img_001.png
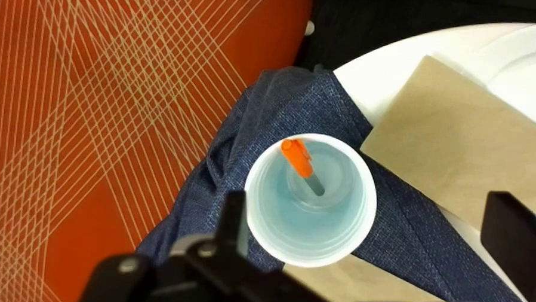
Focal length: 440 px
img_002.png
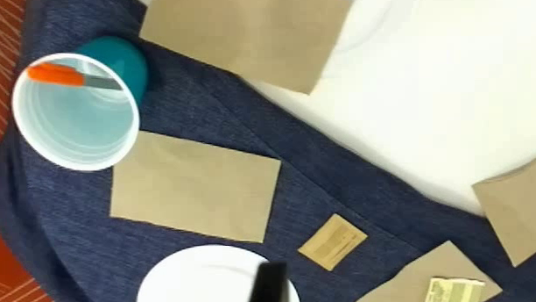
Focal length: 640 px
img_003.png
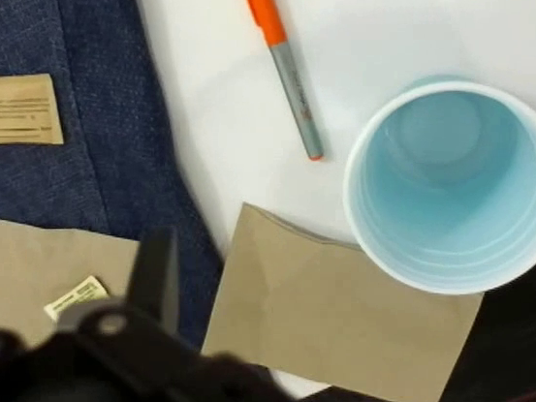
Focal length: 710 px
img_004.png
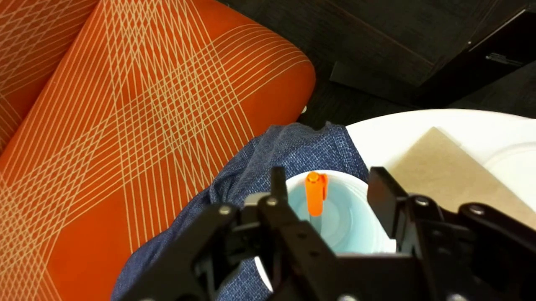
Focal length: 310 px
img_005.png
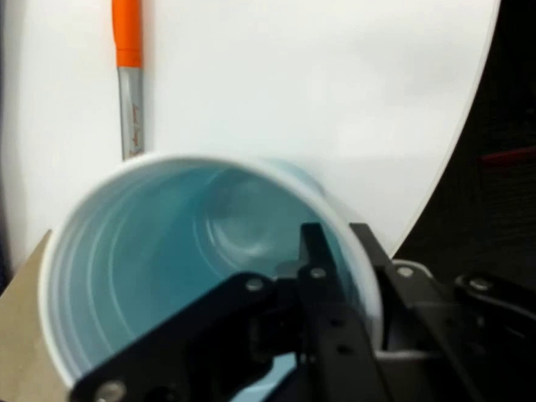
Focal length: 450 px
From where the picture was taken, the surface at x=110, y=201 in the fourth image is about 0.628 m away.
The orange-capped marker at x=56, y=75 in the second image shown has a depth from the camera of 0.536 m.
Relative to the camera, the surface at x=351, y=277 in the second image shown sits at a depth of 0.727 m.
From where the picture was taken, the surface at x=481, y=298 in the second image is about 0.725 m away.
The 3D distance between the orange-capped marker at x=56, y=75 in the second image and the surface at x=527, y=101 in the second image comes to 0.434 m.
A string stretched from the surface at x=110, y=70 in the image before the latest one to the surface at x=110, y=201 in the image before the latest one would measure 0.276 m.
